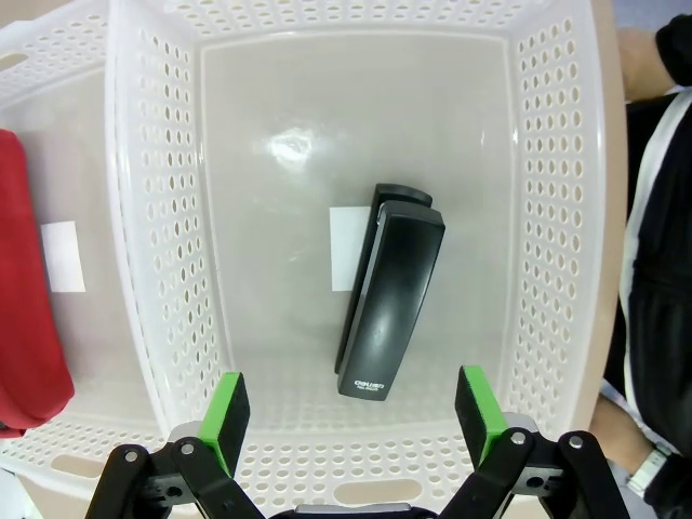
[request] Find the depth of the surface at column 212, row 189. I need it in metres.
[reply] about 0.219m
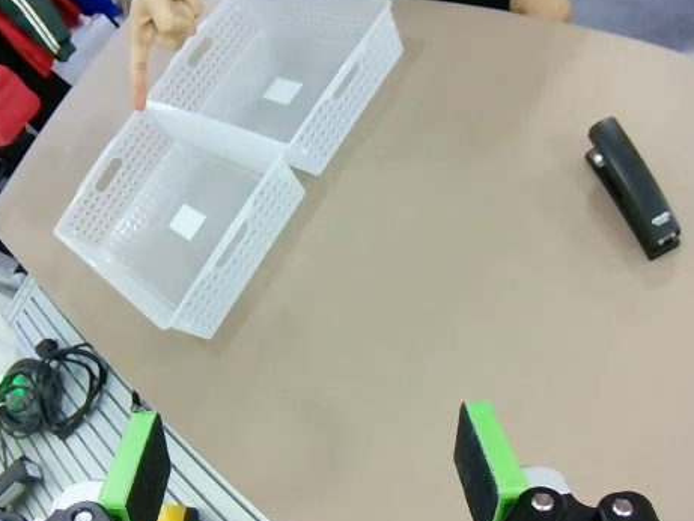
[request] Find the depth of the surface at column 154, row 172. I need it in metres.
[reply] about 0.723m
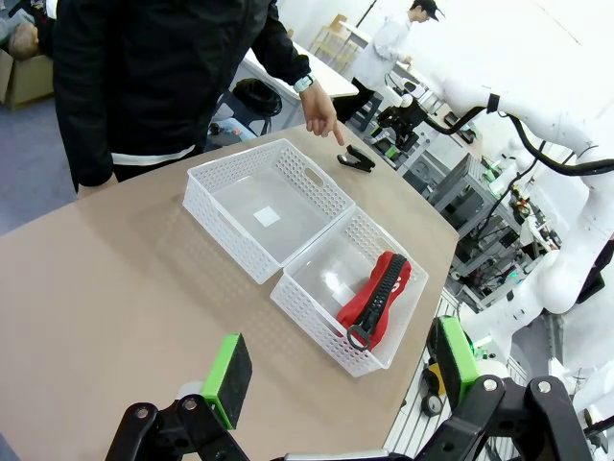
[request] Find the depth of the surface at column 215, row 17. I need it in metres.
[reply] about 0.477m
